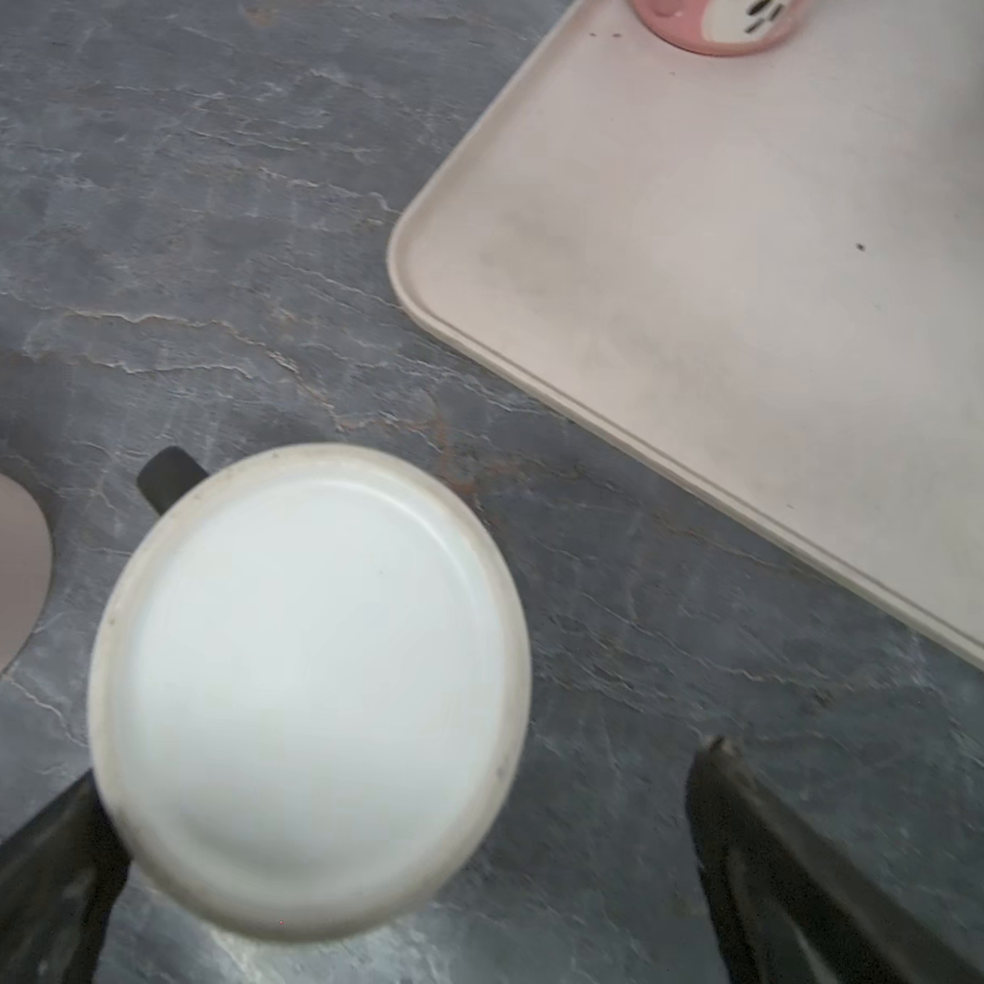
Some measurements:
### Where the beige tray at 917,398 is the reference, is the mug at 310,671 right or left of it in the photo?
Left.

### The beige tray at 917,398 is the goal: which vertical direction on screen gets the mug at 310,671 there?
Up.

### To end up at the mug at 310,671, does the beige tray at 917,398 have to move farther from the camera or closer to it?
Closer.

